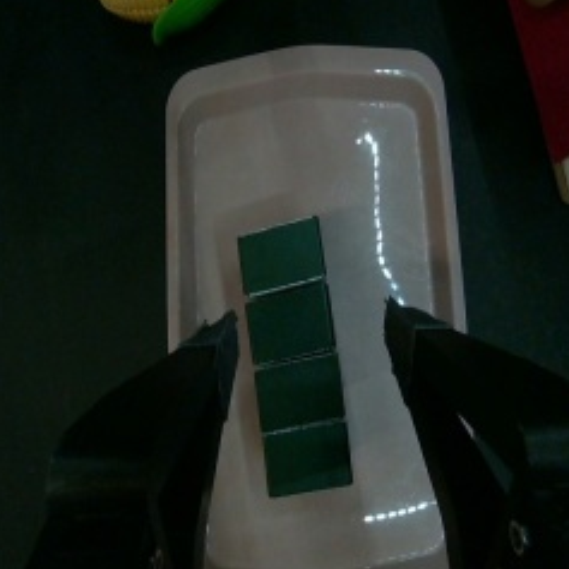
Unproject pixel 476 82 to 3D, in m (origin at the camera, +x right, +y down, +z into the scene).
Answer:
(0.114, -0.089, 0.217)

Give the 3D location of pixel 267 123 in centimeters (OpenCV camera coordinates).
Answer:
(-0.9, -6.9, 21.5)

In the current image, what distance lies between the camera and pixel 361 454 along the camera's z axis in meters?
0.195

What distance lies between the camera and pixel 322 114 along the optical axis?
0.215 m

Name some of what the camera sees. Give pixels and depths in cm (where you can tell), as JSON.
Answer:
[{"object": "pale pink tray", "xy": [313, 118], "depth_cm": 21.5}, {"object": "sushi roll", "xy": [298, 358]}]

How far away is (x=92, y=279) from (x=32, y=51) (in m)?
0.112

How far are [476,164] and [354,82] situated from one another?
0.258ft

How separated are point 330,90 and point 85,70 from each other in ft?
0.472

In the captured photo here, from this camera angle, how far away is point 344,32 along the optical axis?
8.72 inches

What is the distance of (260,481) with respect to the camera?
195 millimetres

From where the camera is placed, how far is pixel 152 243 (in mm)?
210

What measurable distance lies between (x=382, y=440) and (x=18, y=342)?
0.199 metres

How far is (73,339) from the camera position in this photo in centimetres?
20.5

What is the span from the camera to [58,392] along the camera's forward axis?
202mm

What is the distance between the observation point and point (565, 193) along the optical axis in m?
0.204
